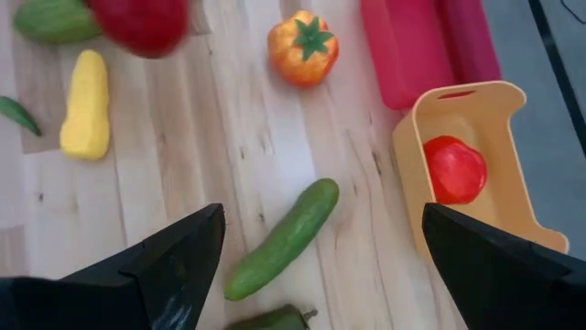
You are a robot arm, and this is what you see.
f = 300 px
distance from fingertips to the orange-yellow bin at (505,176)?

35.0 cm.

